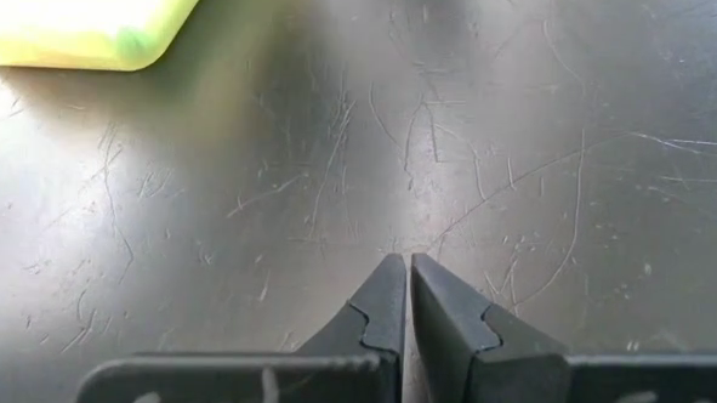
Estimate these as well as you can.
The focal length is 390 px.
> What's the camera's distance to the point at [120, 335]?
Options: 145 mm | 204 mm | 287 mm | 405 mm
145 mm
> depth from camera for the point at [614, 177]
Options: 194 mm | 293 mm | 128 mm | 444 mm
128 mm
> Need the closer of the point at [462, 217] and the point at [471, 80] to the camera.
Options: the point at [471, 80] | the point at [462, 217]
the point at [462, 217]
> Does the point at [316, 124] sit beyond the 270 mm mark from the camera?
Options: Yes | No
No
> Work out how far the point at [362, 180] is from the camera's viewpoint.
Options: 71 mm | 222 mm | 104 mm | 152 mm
152 mm
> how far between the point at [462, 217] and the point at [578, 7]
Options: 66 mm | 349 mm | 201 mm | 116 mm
116 mm
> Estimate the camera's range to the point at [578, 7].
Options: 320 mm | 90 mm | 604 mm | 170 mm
170 mm
